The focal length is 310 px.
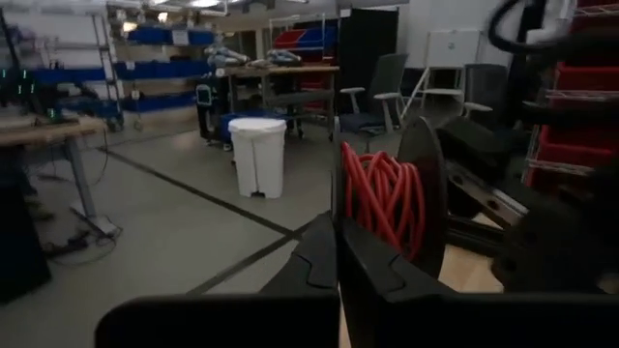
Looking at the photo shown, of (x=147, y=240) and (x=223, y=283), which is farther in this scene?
(x=147, y=240)

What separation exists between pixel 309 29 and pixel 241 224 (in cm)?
374.8

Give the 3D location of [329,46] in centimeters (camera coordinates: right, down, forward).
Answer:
(26.4, -191.6, 460.5)

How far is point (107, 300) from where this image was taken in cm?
149.7

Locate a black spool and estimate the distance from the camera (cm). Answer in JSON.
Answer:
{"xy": [423, 194], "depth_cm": 13.0}

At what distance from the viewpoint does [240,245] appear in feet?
6.367

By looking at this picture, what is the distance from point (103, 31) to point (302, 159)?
3658 millimetres

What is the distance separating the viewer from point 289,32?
4989mm

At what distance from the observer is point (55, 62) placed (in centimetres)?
418.1

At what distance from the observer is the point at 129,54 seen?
477.7 cm

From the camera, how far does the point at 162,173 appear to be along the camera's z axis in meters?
3.151

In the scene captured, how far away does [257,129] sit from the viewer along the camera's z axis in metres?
2.350

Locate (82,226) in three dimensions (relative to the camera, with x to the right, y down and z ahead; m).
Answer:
(-1.576, 0.345, 2.134)

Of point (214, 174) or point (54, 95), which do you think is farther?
point (214, 174)

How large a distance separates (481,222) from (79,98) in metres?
2.551

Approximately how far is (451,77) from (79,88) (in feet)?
14.105

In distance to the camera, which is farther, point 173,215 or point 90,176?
point 90,176

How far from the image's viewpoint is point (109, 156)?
3.757 m
